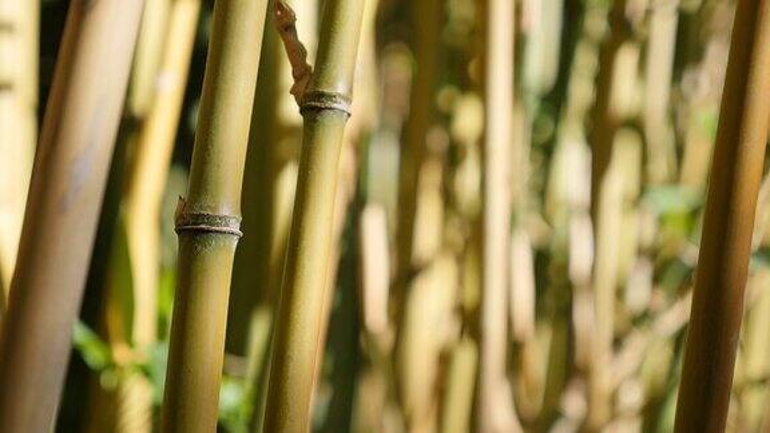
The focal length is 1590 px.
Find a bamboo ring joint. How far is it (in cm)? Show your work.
Position in the image: (209, 223)
Endpoints: (177, 221), (239, 226)
Size in the image = √((239 - 177)² + (226 - 221)²) = 62 px
True size ≈ 3.2 cm
Depth = focal length × true size / size in the image = 1590 × 3.2 / 62 = 82.1 cm
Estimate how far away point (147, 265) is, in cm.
111.9
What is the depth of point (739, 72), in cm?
84.8
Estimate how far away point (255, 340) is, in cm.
116.6
